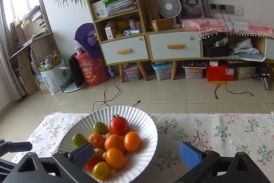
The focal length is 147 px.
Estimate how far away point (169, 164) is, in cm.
23.6
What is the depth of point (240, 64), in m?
0.827
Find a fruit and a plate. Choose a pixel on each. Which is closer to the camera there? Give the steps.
Fruit: at (115, 158), depth ≈ 21.6 cm
Plate: at (143, 125), depth ≈ 27.4 cm
Depths: 21.6 < 27.4
Closer: fruit
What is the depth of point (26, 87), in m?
1.662
